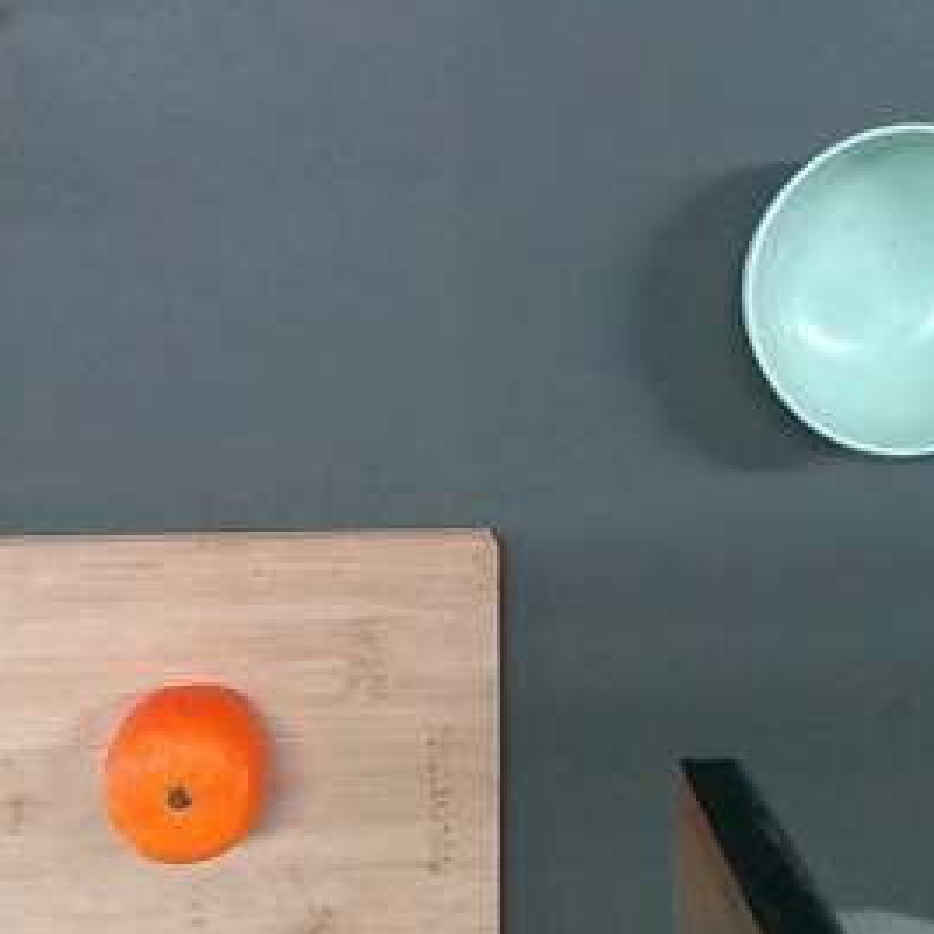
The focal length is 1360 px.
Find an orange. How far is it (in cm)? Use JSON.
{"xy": [190, 771], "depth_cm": 53.5}
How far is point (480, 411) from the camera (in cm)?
59.8
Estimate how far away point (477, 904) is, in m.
0.603
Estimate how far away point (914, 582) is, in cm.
61.3
